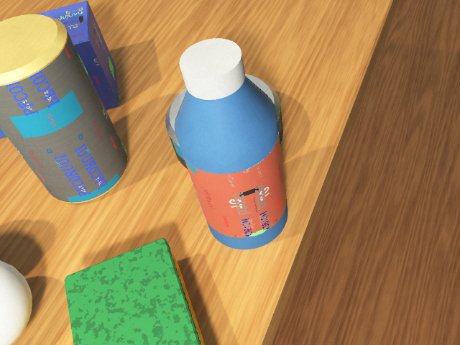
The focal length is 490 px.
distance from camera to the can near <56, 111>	30 centimetres
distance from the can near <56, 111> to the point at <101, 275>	10 centimetres
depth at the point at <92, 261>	33 centimetres
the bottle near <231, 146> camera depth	24 centimetres
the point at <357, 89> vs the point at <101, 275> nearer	the point at <101, 275>
